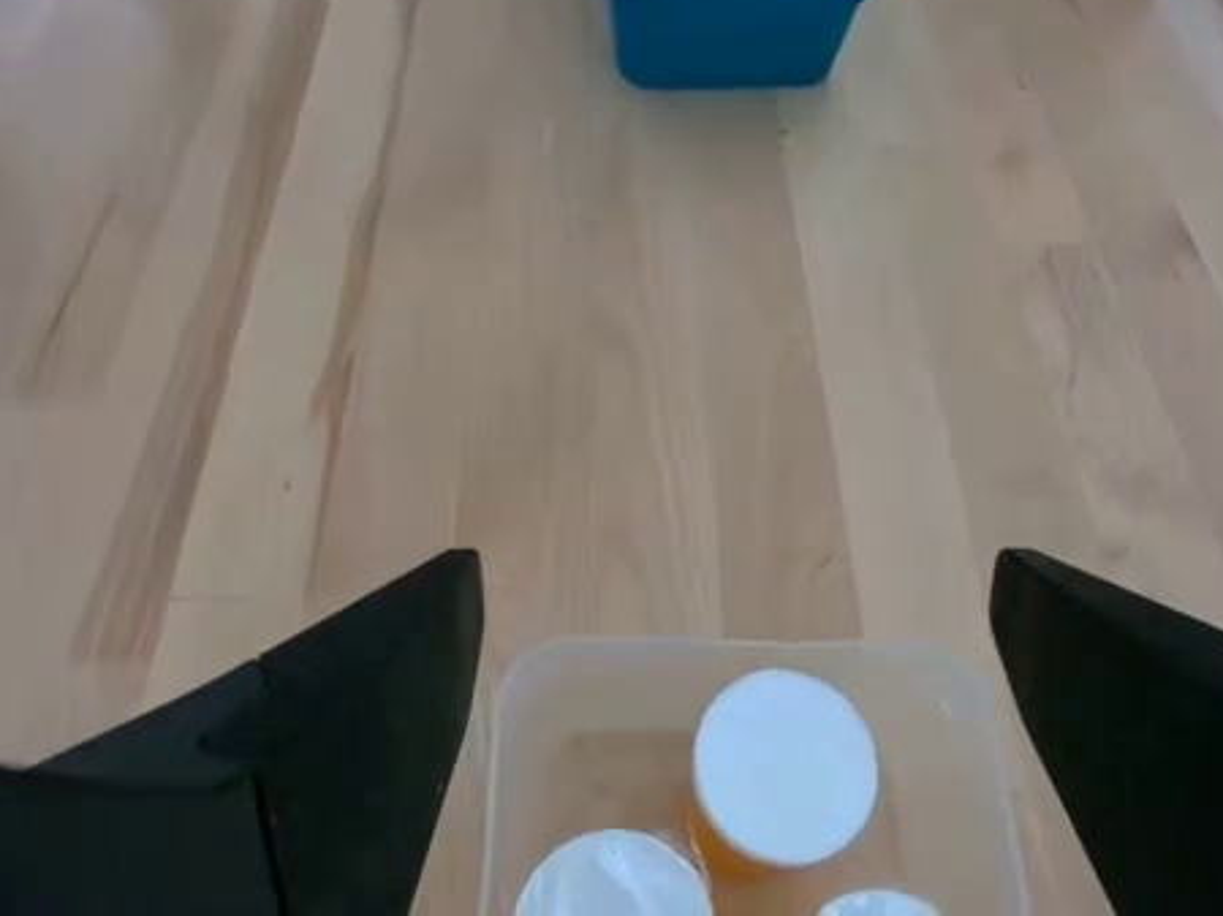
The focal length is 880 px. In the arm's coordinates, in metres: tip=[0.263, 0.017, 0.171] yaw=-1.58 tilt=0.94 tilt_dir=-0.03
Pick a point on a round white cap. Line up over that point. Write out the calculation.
Round white cap: at (784, 740)
Where the gripper would land: (681, 787)
Error right in the image ~ 0.024 m
Error up in the image ~ 0.009 m
Image right, in the arm's axes = (cos(yaw), sin(yaw)) = (cos(-1.58), sin(-1.58)) = (-0.009, -1.000)
Image up, in the arm's axes = (-sin(yaw), cos(yaw)) = (1.000, -0.009)
Move = error right * image right + error up * image up = 0.024 * (-0.009, -1.000) + 0.009 * (1.000, -0.009) = (0.009, -0.024) m
Target = tip + move = (0.263, 0.017) + (0.009, -0.024) = (0.272, -0.007) m
Distance to move = sqrt(0.009**2 + (-0.024)**2) = 0.026 m
Lined up before the move (within 0.02 m)? 0.026 >= 0.02, so no
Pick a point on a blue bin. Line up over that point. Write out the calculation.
Blue bin: at (735, 23)
Where the gripper would land: (681, 787)
Error right in the image ~ 0.030 m
Error up in the image ~ 0.338 m
Image right, in the arm's axes = (cos(yaw), sin(yaw)) = (cos(-1.58), sin(-1.58)) = (-0.009, -1.000)
Image up, in the arm's axes = (-sin(yaw), cos(yaw)) = (1.000, -0.009)
Move = error right * image right + error up * image up = 0.030 * (-0.009, -1.000) + 0.338 * (1.000, -0.009) = (0.338, -0.033) m
Target = tip + move = (0.263, 0.017) + (0.338, -0.033) = (0.601, -0.016) m
Distance to move = sqrt(0.338**2 + (-0.033)**2) = 0.340 m
Lined up before the move (within 0.02 m)? 0.340 >= 0.02, so no
